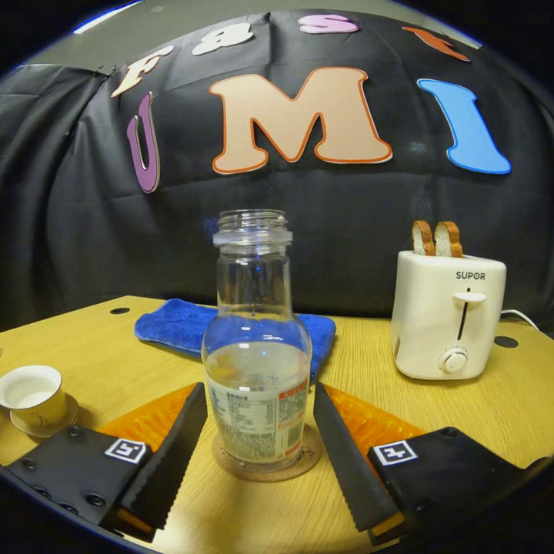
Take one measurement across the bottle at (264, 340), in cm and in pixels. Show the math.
Physical size ≈ 5.5 cm
Opposite edges: (204, 335), (310, 344)
Size in pixels = √((310 - 204)² + (344 - 335)²) = 106 px
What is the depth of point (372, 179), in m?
0.403
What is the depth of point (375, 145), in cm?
37.5
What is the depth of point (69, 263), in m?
0.759
